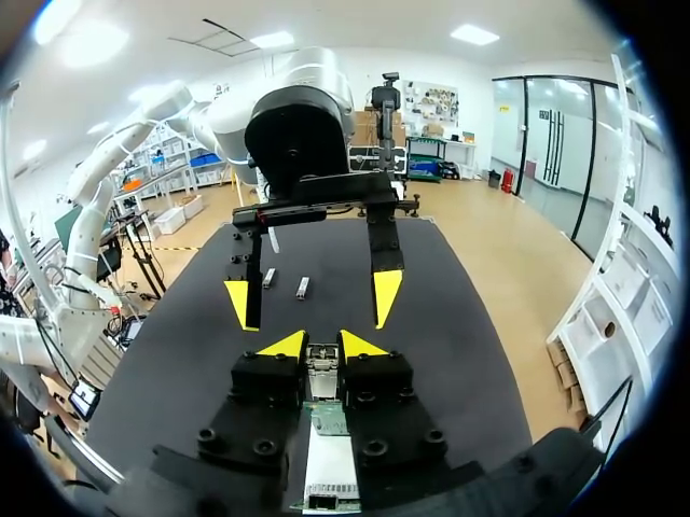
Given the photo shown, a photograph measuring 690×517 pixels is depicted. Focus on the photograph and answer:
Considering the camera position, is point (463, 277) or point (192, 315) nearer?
point (192, 315)

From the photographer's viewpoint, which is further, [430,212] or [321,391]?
[430,212]

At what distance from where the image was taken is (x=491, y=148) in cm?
332.2

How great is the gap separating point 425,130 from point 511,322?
340.0 cm

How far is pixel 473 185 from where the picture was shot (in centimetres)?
323.1

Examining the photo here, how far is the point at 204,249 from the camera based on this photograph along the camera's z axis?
0.579 m

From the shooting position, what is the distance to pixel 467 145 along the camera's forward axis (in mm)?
3316

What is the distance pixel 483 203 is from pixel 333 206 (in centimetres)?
328.4

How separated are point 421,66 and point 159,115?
406.5 cm

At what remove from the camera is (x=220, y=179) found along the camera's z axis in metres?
3.886

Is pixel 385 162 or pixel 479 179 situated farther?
pixel 479 179

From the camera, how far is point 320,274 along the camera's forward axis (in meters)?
0.468

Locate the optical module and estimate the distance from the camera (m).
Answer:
[321,361], 0.102 m

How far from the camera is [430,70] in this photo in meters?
2.660

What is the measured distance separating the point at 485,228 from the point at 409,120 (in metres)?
2.300

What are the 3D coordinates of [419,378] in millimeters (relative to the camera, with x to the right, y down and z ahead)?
(124, 177, 260)

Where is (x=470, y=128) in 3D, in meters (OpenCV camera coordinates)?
(2.601, -2.259, 3.169)

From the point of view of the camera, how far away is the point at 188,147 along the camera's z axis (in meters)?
3.619
